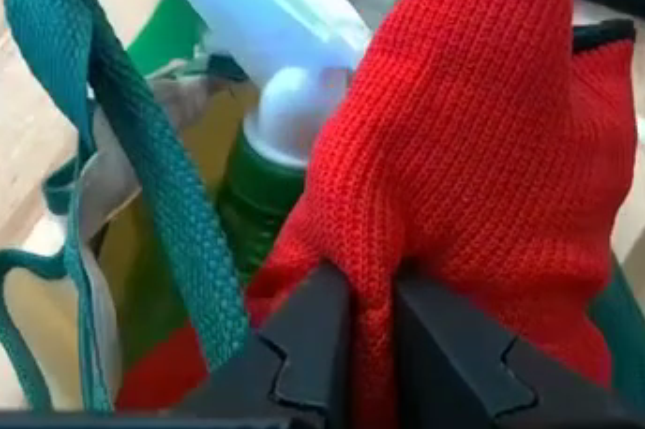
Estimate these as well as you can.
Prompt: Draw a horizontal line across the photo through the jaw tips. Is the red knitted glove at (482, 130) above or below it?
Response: above

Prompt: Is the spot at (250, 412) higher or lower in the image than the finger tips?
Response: lower

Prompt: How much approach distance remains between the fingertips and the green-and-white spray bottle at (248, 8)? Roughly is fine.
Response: 6 cm

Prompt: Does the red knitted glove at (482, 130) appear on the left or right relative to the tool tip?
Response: right

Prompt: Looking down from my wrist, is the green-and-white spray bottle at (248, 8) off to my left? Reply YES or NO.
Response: YES

